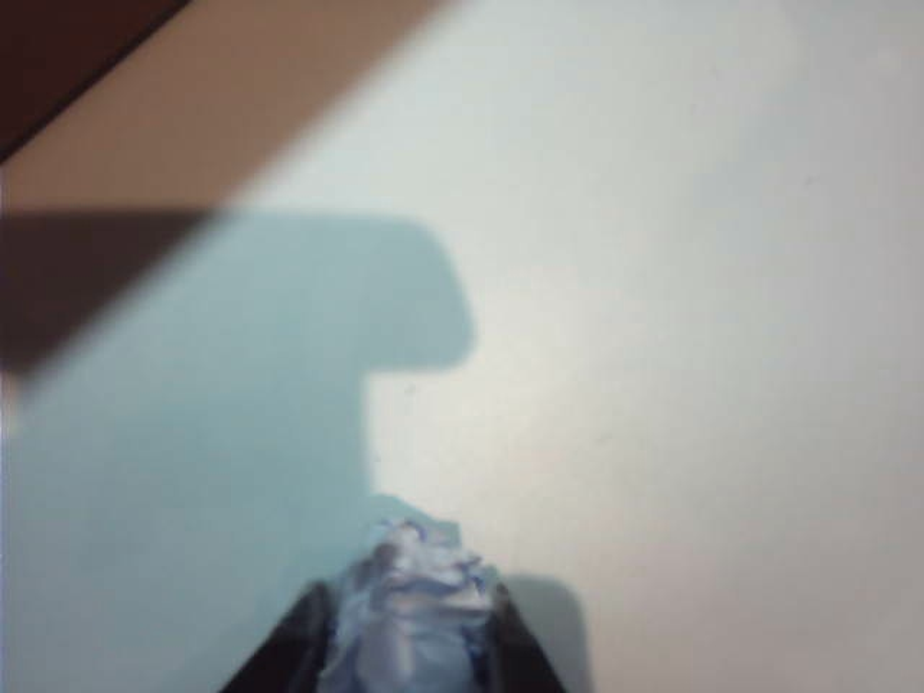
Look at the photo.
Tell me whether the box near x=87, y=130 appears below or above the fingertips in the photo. Above
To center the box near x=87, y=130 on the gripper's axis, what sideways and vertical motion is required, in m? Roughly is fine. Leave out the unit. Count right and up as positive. (-0.05, 0.06)
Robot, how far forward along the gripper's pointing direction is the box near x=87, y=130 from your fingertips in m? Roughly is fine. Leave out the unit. 0.04
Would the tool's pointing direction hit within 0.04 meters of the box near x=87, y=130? No
